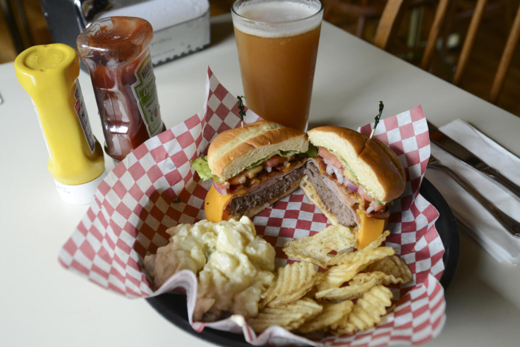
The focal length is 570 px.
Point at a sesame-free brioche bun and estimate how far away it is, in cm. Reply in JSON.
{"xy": [251, 146], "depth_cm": 51.4}
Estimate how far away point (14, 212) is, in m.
0.52
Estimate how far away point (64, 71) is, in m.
0.45
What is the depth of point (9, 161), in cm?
57.1
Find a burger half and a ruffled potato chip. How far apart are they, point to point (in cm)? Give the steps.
Burger half: at (352, 179), depth ≈ 52.2 cm
Ruffled potato chip: at (352, 267), depth ≈ 44.9 cm
Offset across the image ≈ 6.9 cm
Depth offset = 52.2 - 44.9 = 7.3 cm
Straight-line distance = sqrt(offset across the image^2 + depth offset^2) = sqrt(6.9^2 + 7.3^2) = 10.0 cm
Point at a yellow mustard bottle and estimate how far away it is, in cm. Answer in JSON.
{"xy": [62, 119], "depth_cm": 46.8}
